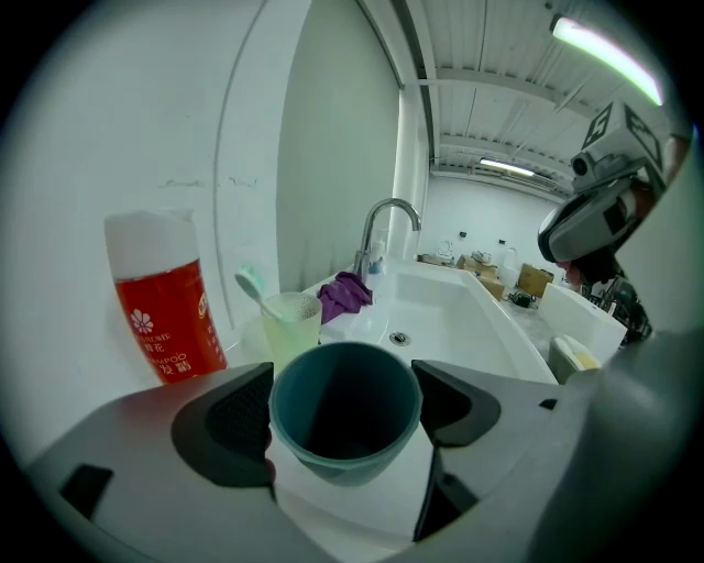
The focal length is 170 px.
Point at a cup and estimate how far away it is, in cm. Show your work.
Location: (294, 334)
Edges: (267, 336), (320, 322)
Size in pixels = sqrt((320 - 267)^2 + (336 - 322)^2) = 55 px
True size ≈ 6.4 cm
Depth = focal length * true size / size in pixels = 170 * 6.4 / 55 = 19.8 cm
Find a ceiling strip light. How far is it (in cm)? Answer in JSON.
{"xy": [485, 161], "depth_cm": 241.7}
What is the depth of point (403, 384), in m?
0.082
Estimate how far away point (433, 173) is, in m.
3.698
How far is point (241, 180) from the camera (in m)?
0.165
